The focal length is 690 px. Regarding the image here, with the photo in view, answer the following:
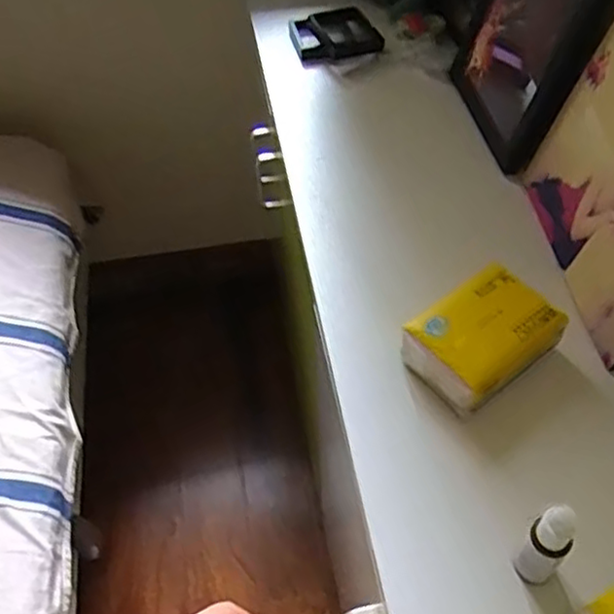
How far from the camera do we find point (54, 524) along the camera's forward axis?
88.5cm

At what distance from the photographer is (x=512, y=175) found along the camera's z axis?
0.873 m

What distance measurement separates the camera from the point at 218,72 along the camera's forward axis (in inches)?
59.15

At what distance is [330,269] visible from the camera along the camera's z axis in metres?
0.809

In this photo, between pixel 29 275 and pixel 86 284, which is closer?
pixel 29 275

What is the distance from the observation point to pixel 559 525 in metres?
0.493

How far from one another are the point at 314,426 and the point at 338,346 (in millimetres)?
847

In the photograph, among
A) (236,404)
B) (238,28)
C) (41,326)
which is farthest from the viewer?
(236,404)

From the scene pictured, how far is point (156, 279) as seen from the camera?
1.631 m

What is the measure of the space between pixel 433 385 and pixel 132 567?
0.880 m

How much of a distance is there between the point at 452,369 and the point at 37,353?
61.6 centimetres

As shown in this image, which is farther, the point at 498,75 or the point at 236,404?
the point at 236,404

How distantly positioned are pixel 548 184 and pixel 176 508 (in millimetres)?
984

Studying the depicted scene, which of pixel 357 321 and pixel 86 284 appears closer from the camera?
pixel 357 321

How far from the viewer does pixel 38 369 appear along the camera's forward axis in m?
0.978

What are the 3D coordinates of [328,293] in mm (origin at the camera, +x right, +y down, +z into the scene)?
(25, -16, 781)

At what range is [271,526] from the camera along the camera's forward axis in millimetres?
1427

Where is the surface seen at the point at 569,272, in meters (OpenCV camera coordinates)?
(0.292, -0.038, 0.745)

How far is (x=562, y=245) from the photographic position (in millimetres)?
770

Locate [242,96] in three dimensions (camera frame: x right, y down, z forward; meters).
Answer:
(-0.138, -0.462, 1.528)

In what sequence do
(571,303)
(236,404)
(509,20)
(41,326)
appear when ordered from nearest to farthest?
(571,303), (509,20), (41,326), (236,404)

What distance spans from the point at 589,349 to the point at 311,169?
1.416ft

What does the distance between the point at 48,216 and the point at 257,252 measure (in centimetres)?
66.5
